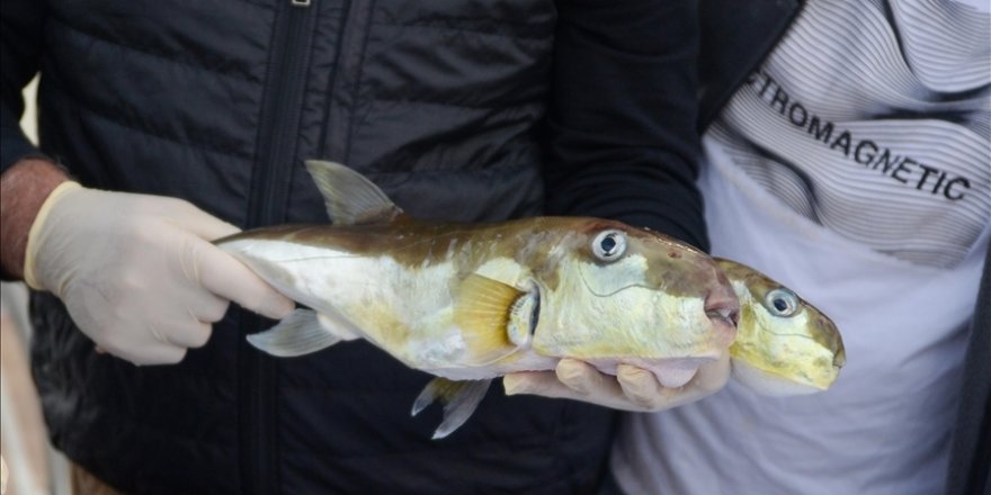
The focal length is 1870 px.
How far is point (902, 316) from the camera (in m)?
1.259
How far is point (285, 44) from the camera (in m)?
1.167
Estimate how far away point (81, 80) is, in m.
1.215
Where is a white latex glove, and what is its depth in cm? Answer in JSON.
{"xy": [140, 270], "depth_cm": 117.0}
